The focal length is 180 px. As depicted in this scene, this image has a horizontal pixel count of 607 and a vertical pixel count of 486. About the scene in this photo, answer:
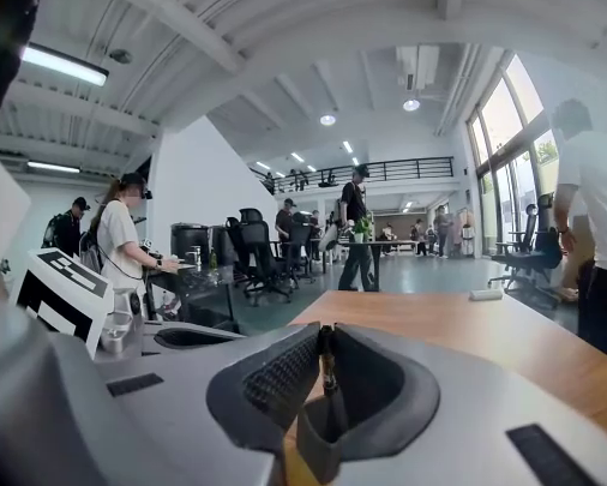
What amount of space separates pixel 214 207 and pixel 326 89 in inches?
183.59

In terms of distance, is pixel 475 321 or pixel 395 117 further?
pixel 395 117

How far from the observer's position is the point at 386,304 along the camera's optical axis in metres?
0.760

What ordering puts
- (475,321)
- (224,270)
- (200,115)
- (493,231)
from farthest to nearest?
(493,231) > (200,115) > (224,270) > (475,321)

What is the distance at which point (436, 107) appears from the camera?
3.987 metres

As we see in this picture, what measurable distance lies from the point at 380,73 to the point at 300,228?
4817mm

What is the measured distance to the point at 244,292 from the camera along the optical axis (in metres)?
2.452

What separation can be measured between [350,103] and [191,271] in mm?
6499

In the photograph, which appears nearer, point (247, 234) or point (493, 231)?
point (247, 234)

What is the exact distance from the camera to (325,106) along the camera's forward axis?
520.9 centimetres

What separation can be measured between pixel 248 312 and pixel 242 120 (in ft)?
22.007

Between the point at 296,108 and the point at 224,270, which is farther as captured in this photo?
the point at 296,108

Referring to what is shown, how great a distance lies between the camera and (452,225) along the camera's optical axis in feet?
12.609

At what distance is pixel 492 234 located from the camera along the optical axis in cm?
295.3

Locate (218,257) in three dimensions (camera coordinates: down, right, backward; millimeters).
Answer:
(273, -1595, -3313)

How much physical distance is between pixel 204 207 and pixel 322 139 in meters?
4.763

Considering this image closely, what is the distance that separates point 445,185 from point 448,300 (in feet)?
18.520

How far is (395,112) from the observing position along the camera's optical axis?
474.5 cm

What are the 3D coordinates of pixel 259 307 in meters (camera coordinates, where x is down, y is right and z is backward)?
(0.720, -0.497, -1.965)

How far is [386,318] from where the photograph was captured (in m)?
0.626

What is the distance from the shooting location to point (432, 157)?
4.544 metres

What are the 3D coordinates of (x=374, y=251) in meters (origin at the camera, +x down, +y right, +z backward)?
(0.082, 0.667, -1.605)

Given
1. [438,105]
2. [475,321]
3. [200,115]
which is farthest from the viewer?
[438,105]
